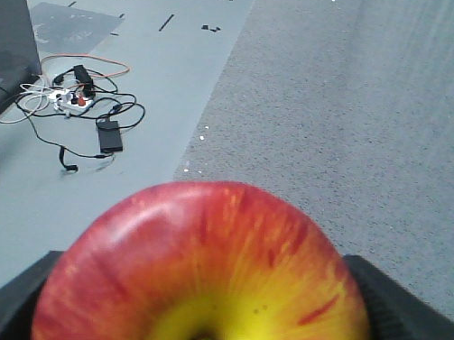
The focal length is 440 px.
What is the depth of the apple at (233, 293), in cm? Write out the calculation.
Real size ~ 6.6 cm
Edges: (41, 293), (359, 293)
Size in the image = 359 - 41 = 318 px
Distance = focal length * real size / size in the image = 440 * 6.6 / 318 = 9.1 cm
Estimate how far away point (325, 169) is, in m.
0.72
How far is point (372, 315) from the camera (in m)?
0.09
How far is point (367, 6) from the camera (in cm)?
122.4
